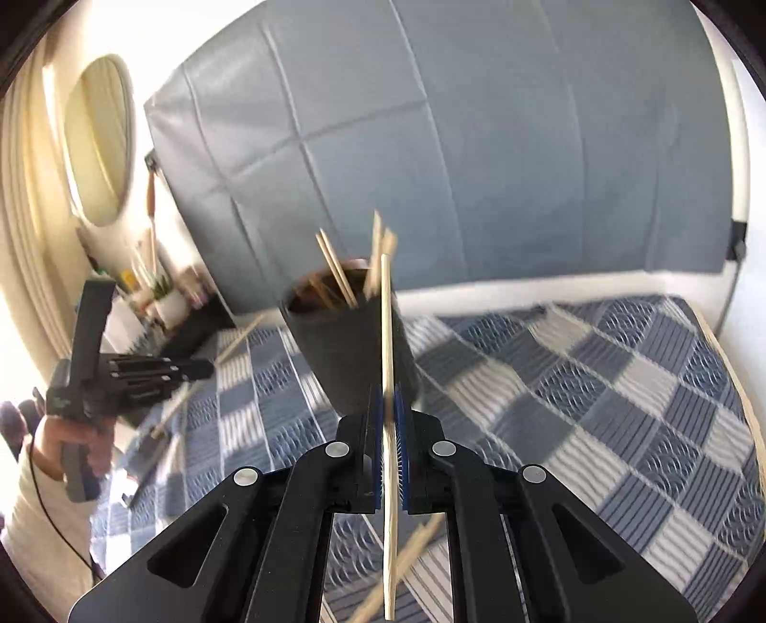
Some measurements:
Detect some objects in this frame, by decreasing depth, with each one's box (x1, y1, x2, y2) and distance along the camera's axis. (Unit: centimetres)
white plant pot: [154, 289, 190, 330]; 57.0 cm
black cup: [281, 260, 418, 415]; 24.4 cm

